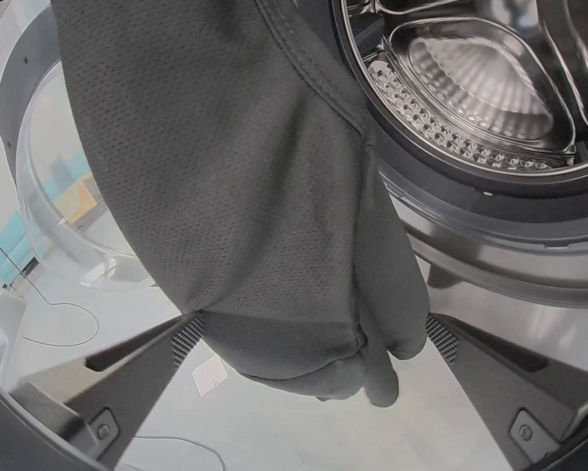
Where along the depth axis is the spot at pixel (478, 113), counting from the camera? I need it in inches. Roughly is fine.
I'd estimate 13 inches.
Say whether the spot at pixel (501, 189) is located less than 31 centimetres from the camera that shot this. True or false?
True
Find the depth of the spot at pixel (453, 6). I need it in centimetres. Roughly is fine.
Estimated at 21 centimetres.
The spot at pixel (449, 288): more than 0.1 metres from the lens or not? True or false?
True
